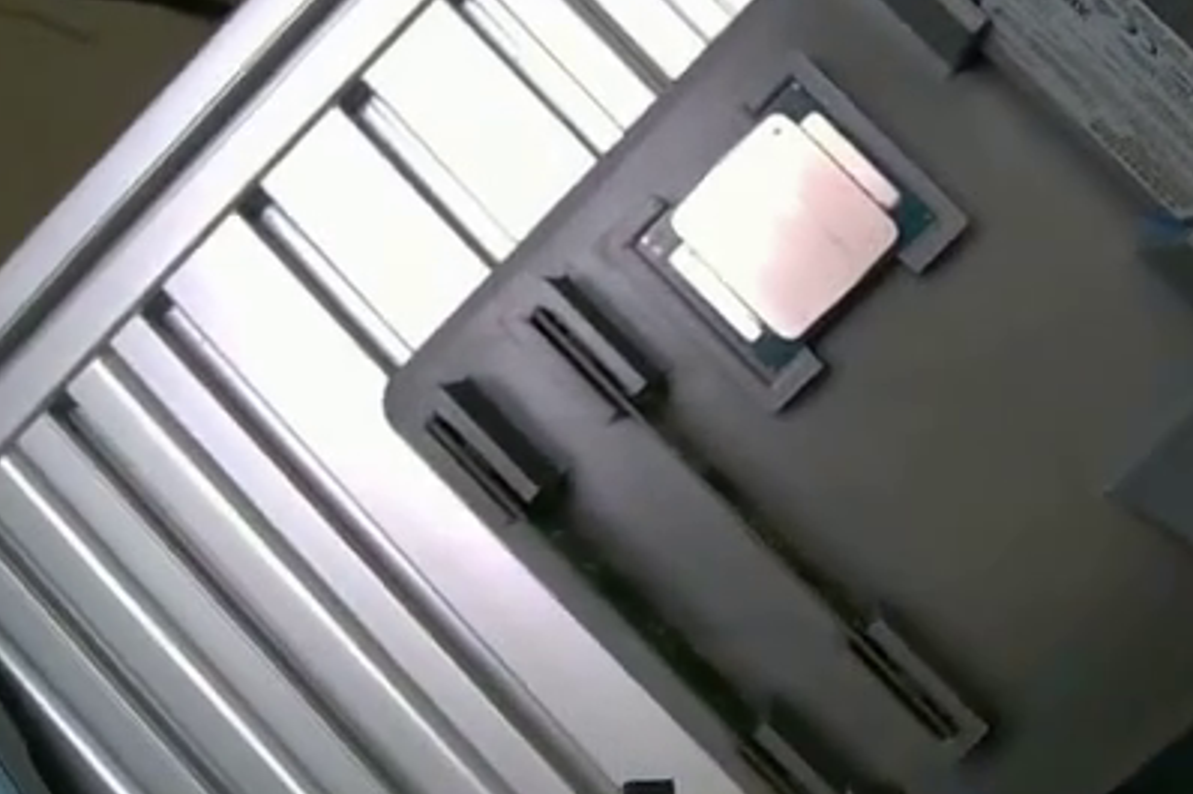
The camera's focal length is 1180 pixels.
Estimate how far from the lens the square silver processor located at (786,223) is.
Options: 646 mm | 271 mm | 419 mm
271 mm
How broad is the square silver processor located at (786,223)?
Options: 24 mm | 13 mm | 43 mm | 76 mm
43 mm
